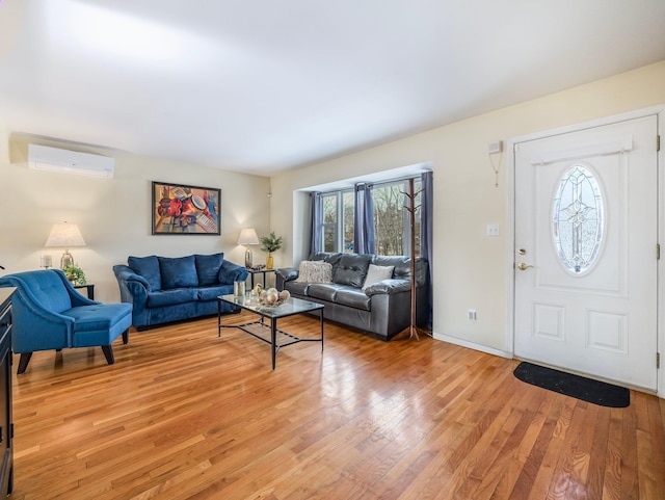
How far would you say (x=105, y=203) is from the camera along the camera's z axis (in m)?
4.46

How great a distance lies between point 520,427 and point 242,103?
3393 millimetres

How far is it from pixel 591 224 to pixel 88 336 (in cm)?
447

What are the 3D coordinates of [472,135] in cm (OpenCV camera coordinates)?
(149, -122, 329)

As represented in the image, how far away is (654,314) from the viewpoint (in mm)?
2342

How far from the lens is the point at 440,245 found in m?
3.62

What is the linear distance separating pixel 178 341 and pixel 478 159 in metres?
3.86

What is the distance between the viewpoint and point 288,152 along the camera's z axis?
4570mm

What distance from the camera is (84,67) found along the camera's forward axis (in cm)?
231

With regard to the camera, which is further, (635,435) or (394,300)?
(394,300)

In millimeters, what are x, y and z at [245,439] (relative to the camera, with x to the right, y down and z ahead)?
(-512, 1116, 1820)

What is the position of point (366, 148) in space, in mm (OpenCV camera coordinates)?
(479, -1446, 4379)

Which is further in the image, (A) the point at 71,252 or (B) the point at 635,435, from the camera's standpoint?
(A) the point at 71,252

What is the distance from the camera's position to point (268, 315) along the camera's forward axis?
2.89 meters

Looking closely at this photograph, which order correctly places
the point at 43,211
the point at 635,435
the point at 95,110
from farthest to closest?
the point at 43,211, the point at 95,110, the point at 635,435

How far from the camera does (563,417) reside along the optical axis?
2.06m

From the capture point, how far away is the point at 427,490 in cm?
146

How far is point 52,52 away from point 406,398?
3.51 metres

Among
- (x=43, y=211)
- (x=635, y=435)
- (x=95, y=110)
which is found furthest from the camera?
(x=43, y=211)

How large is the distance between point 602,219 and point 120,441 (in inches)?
150

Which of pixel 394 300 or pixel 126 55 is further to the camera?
pixel 394 300

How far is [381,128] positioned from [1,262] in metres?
4.92

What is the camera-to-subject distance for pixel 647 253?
235 centimetres
